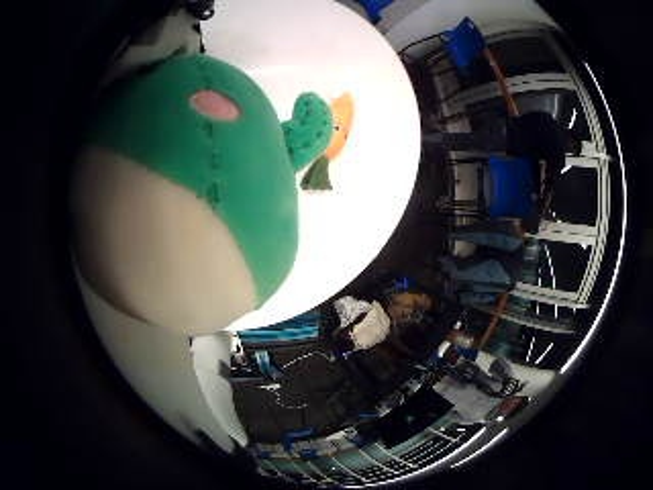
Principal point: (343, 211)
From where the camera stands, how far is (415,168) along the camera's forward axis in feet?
1.417

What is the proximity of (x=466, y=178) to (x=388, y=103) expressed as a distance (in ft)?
7.158

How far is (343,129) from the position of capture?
26.4 centimetres

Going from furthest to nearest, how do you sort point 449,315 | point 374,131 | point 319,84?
point 449,315, point 374,131, point 319,84

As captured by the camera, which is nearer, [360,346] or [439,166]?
[360,346]

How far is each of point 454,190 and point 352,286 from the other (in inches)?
69.63

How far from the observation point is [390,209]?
1.300 ft

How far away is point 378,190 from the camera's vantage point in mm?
376

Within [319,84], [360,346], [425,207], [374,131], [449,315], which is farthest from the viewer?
[425,207]

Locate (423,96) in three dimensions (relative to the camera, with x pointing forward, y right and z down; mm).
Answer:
(1631, 1073, -1494)

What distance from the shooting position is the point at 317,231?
0.306 meters

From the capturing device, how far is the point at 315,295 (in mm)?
305

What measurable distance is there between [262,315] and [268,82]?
1.494 feet

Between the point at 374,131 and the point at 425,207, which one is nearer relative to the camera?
the point at 374,131

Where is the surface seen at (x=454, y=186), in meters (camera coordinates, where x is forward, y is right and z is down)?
(1.765, 1.474, -0.270)

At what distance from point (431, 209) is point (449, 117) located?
4.118 ft

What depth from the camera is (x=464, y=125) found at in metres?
1.623

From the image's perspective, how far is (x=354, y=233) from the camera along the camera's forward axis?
346mm

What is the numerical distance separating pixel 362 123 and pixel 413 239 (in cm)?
154.0

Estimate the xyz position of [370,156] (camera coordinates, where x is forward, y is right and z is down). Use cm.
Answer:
(36.2, 6.4, -12.5)

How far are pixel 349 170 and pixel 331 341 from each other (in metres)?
1.267

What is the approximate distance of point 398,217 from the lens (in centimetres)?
41.1

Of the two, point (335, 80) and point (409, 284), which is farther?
point (409, 284)
